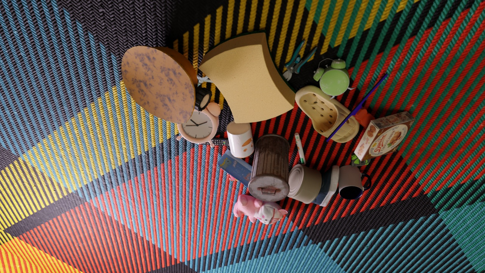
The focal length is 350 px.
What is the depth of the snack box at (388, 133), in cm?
106.1
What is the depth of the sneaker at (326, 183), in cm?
127.7
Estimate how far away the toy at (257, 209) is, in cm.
143.0
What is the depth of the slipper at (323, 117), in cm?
106.1
